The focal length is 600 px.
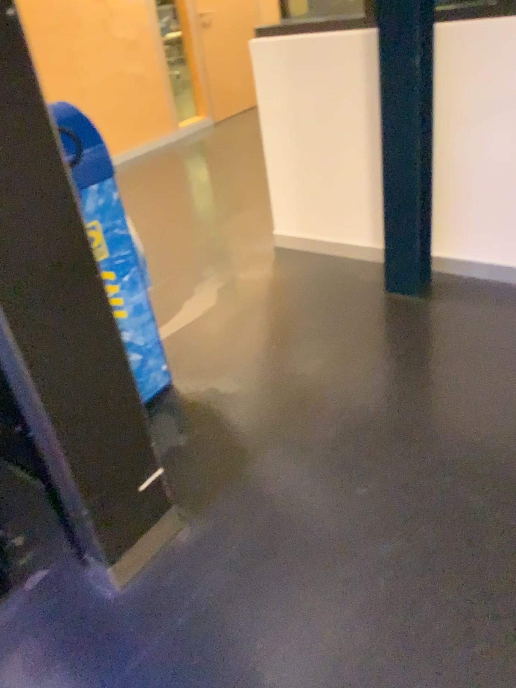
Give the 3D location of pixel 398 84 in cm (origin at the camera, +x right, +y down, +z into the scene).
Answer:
(53, -98, 228)

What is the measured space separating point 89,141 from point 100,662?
59.2 inches

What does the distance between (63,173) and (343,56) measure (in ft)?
6.20

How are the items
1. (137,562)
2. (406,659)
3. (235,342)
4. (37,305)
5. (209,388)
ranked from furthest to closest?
(235,342) > (209,388) > (137,562) > (406,659) > (37,305)

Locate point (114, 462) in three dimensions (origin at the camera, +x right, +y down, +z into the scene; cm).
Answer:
(-36, 29, 151)

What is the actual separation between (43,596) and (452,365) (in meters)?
1.54

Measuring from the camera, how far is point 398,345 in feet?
7.85

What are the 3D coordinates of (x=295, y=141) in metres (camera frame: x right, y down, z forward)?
(0.19, -1.01, 3.01)

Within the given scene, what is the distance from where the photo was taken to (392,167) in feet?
8.08

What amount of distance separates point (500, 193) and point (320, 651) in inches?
77.2

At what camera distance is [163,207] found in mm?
4261

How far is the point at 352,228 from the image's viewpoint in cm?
310

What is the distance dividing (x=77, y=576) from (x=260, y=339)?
48.4 inches

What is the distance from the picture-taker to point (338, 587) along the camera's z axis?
5.03ft

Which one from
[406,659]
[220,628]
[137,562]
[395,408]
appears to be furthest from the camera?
[395,408]

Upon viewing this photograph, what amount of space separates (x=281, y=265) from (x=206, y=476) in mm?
1532

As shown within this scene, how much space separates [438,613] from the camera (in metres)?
1.43

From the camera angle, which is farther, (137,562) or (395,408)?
(395,408)

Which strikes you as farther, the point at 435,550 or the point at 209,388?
the point at 209,388

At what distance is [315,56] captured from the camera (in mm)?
2725

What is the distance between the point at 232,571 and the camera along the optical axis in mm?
1619

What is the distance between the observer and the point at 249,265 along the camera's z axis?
3.24 metres

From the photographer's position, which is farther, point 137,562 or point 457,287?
point 457,287
